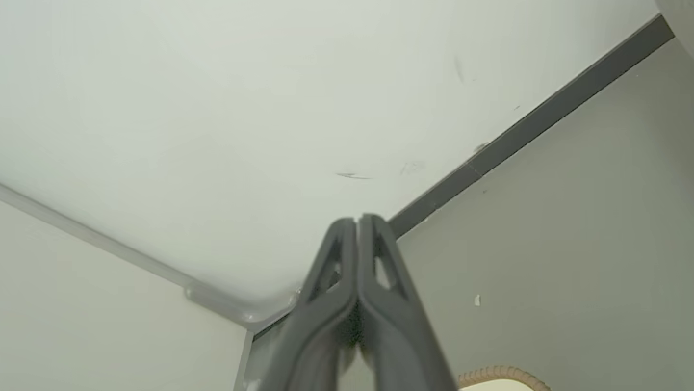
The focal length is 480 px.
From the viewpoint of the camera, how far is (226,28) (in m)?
0.663

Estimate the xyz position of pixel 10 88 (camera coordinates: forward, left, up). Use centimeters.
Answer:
(72.8, 53.2, 17.0)

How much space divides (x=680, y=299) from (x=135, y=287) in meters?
0.885

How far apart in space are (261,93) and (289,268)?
0.413 meters

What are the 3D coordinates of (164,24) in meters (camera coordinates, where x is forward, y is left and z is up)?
(0.661, 0.256, 0.239)

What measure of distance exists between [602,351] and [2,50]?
896 millimetres

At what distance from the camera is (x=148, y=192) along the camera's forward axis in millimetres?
869

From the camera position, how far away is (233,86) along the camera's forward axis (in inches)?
28.49

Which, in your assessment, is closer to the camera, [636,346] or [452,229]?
[636,346]

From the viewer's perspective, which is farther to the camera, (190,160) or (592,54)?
(190,160)

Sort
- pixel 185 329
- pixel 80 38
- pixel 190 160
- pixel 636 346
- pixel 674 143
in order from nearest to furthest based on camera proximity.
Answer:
pixel 636 346, pixel 674 143, pixel 80 38, pixel 190 160, pixel 185 329

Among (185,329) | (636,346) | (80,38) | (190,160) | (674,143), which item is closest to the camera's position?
(636,346)

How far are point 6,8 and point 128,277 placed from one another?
51.3 centimetres

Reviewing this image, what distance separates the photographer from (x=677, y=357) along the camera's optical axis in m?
0.457

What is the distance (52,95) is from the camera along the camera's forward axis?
73.8cm

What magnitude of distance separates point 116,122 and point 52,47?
14.2 centimetres

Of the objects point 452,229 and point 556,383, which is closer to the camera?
point 556,383

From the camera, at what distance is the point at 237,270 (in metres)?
1.012

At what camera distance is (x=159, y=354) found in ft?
2.899

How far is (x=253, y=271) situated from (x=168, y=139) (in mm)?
353

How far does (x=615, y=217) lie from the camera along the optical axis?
59.5cm

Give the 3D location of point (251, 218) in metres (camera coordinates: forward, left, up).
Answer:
(0.908, 0.184, -0.043)

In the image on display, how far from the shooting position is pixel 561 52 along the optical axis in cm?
68.3
